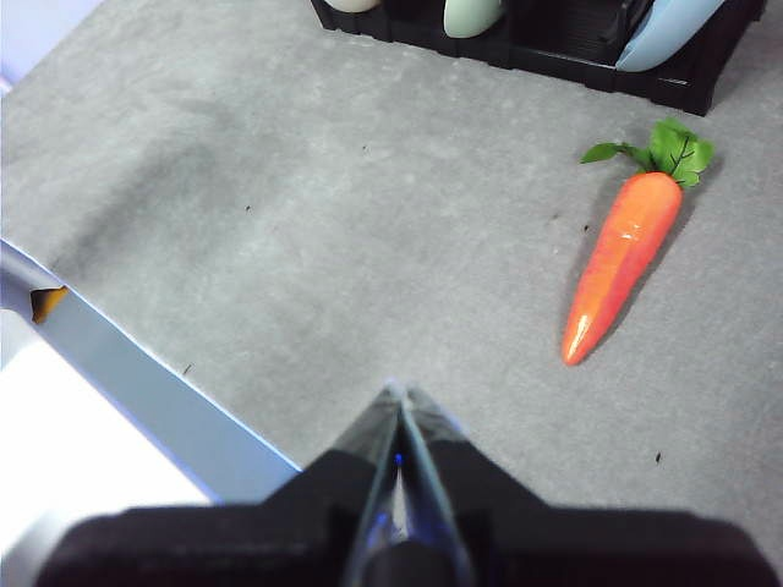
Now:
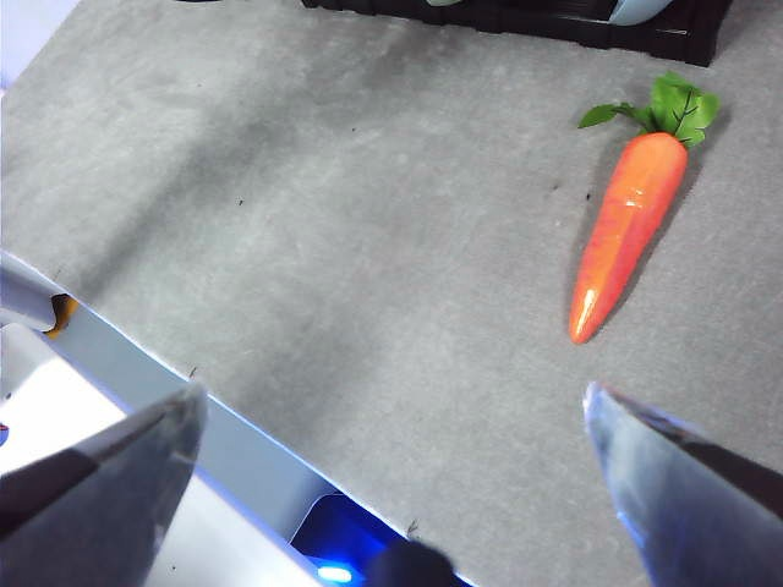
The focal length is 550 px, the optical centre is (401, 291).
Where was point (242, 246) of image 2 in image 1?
[246, 250]
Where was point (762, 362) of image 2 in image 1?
[743, 394]
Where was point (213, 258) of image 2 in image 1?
[216, 260]
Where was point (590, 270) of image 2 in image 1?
[585, 297]
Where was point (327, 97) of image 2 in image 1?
[340, 114]
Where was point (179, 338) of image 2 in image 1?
[175, 335]
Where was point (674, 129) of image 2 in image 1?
[671, 170]
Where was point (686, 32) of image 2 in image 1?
[686, 83]
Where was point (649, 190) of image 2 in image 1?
[644, 225]
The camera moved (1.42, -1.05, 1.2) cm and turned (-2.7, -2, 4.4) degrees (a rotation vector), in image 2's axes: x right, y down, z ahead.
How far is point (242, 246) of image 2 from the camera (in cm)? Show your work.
In image 1: (246, 250)
Lens distortion: small
Without the rotation = (246, 250) rotated by (2.7, 2, -4.4) degrees = (262, 236)
Parallax in x = 262 - 242 = 20 px
Pixels from centre = 262 - 401 = -139 px
Depth = (focal length * move right - pixels from centre * move ahead) / parallax = (550 * 1.42 - (-139) * 1.2) / 20 = (781 - (-166.8)) / 20 = 947.8 / 20 = 47.4 cm
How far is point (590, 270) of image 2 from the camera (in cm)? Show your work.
In image 1: (585, 297)
Lens distortion: small
Without the rotation = (585, 297) rotated by (2.7, 2, -4.4) degrees = (606, 256)
Parallax in x = 606 - 590 = 16 px
Pixels from centre = 606 - 401 = 205 px
Depth = (focal length * move right - pixels from centre * move ahead) / parallax = (550 * 1.42 - 205 * 1.2) / 16 = (781 - 246) / 16 = 535 / 16 = 33.4 cm
